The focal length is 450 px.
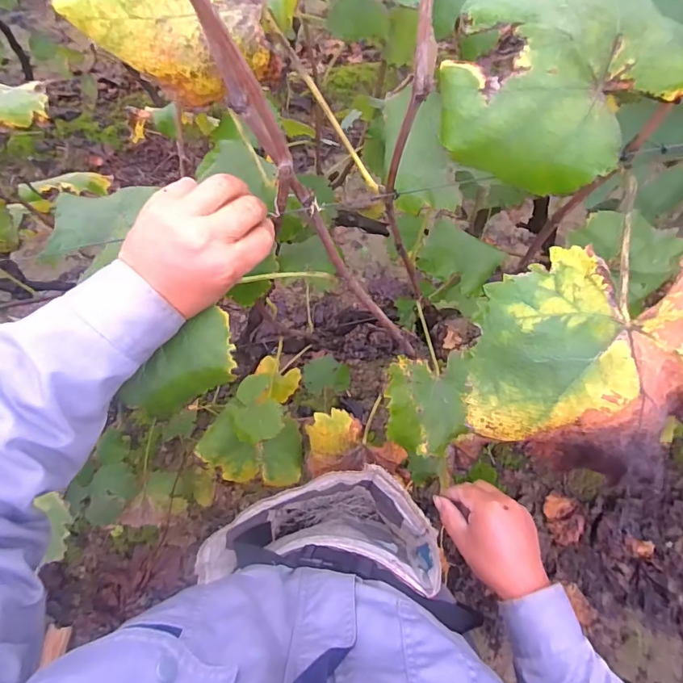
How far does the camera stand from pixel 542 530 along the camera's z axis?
1.284 m

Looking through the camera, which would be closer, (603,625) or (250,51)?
(250,51)

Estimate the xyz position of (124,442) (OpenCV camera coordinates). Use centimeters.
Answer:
(-31.9, 14.8, 66.4)

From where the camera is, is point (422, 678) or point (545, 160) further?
point (545, 160)

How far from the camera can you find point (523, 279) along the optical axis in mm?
334

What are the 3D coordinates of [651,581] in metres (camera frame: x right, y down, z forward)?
(0.799, 0.620, 1.165)

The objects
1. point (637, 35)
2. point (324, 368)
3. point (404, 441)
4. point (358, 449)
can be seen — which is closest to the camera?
point (637, 35)

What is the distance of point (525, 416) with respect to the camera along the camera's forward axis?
1.094 feet

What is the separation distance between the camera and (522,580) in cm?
44.3

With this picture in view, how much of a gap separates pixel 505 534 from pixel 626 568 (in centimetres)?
103.4

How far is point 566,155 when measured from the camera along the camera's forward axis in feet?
1.182

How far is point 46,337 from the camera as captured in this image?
31.9 centimetres

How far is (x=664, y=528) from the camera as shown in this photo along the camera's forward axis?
1.233m

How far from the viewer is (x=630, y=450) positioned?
329mm

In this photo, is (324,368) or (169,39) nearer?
(169,39)

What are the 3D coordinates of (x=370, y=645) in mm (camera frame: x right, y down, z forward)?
(22, 234, 348)

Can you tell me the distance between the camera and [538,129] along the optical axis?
357mm

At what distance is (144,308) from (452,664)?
1.142 ft

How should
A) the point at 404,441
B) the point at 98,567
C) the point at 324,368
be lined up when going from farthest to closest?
the point at 98,567, the point at 324,368, the point at 404,441

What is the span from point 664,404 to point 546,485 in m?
1.149

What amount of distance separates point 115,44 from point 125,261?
0.475 ft

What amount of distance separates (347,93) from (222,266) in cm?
55.3

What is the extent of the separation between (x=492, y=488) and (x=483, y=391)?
195 millimetres
